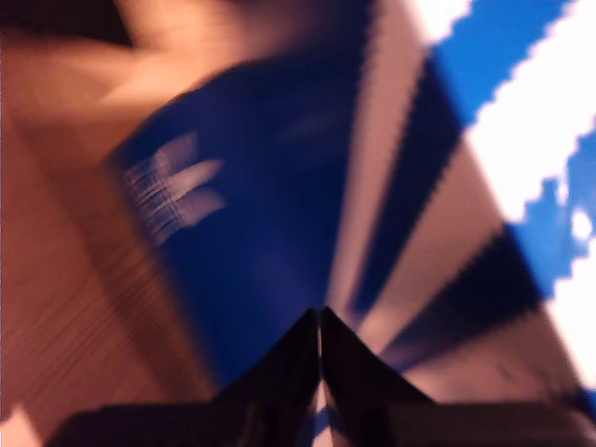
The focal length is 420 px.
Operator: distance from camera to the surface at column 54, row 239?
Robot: 240 millimetres
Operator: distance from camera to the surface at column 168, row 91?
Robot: 351 millimetres
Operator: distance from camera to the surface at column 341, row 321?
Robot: 119 millimetres
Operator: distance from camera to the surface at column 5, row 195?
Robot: 227 millimetres
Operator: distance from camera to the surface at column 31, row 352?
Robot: 214 millimetres
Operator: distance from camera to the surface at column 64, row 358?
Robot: 225 millimetres
